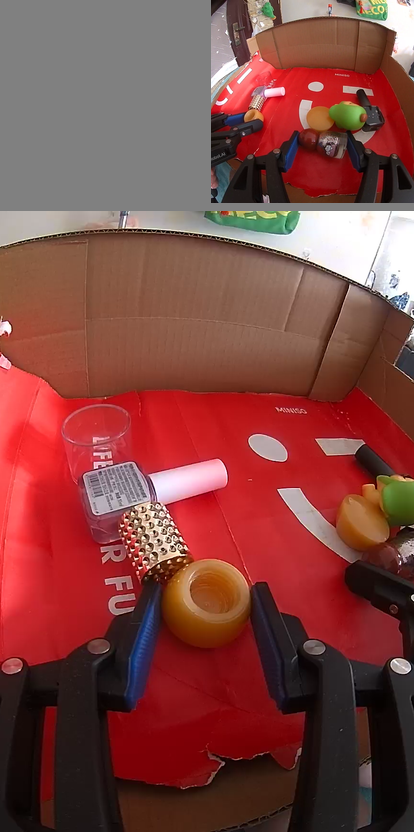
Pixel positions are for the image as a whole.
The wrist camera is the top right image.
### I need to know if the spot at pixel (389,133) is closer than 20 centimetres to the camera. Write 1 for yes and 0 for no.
1

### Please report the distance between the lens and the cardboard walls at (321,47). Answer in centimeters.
20.3

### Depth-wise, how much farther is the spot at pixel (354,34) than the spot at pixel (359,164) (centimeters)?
9.9

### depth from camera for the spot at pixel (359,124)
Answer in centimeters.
9.6

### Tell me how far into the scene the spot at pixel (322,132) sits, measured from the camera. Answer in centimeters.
11.3

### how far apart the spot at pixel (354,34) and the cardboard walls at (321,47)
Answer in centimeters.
8.3

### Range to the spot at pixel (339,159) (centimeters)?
9.8

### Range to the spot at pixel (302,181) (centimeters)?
8.1

